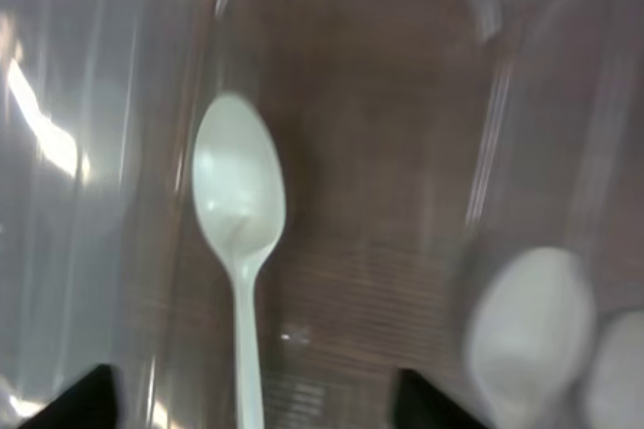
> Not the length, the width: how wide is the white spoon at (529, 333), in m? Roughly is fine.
about 0.06 metres
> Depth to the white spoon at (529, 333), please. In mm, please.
about 169 millimetres
